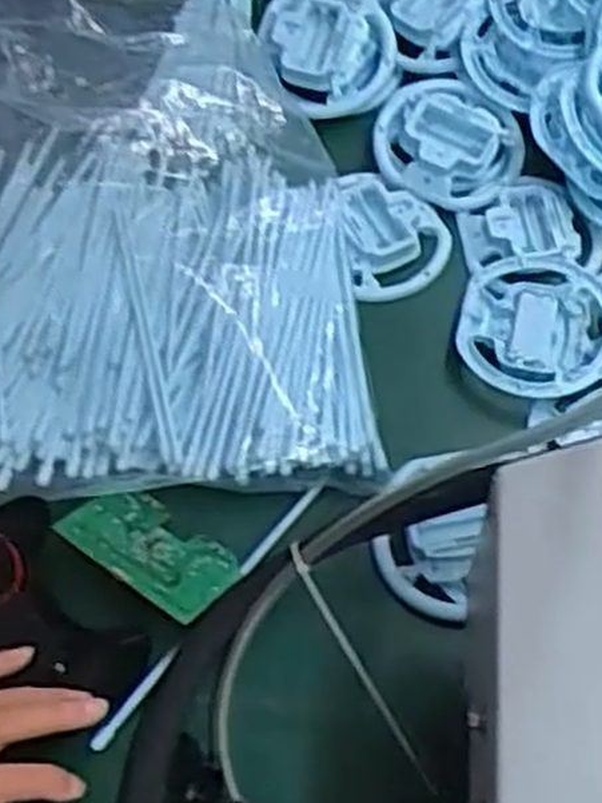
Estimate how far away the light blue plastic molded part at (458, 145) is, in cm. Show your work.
Edges: (372, 145), (525, 145)
Physical size ≈ 10.8 cm
Apparent size = 525 - 372 = 153 px
Focal length ≈ 1040 px
Depth = focal length × physical size / apparent size = 1040 × 10.8 / 153 = 73.4 cm
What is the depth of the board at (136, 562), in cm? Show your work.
Edges: (85, 501), (217, 597)
Physical size ≈ 8.8 cm
Apparent size = √((217 - 85)² + (597 - 501)²) = 163 px
Depth = focal length × physical size / apparent size = 1040 × 8.8 / 163 = 56.1 cm
